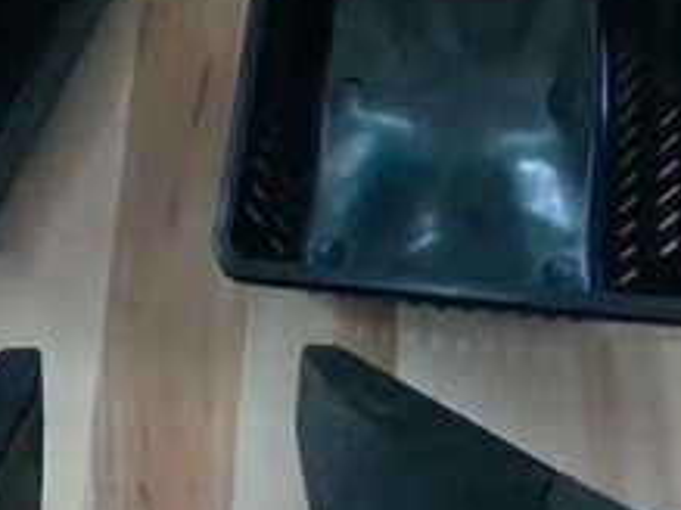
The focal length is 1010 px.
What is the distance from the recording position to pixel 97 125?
332 millimetres

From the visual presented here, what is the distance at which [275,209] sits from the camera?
0.29 metres

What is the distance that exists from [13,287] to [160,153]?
0.213 ft

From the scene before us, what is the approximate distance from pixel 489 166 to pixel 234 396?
102mm

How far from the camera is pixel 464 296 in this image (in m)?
0.25

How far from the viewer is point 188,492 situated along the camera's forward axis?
290 mm

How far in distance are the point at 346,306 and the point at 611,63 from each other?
10.7 cm

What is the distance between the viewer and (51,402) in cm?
30.0

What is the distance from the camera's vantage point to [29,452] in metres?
0.08

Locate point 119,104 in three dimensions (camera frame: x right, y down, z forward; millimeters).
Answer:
(-75, -51, 334)

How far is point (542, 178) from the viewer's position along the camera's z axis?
1.037 ft

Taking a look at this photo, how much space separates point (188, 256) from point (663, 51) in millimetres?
142

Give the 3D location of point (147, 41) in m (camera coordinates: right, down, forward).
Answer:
(-0.067, -0.074, 0.342)

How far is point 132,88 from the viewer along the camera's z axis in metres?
0.34

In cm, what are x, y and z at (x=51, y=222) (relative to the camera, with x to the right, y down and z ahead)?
(-9.5, -1.1, 32.0)

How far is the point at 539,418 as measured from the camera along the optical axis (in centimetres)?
29.6
